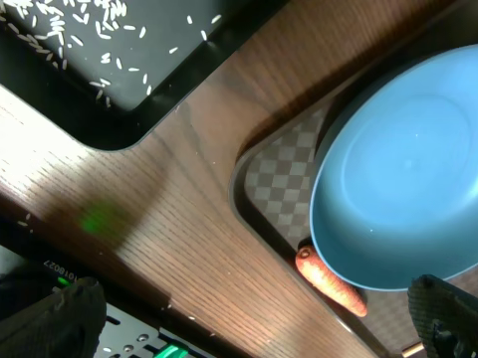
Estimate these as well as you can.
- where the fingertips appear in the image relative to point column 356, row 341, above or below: above
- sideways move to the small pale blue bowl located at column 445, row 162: right: 0.163 m
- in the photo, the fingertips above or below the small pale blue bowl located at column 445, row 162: below
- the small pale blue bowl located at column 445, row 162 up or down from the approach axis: down
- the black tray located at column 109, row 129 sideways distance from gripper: left: 0.088 m
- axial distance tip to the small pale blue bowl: 0.181 m
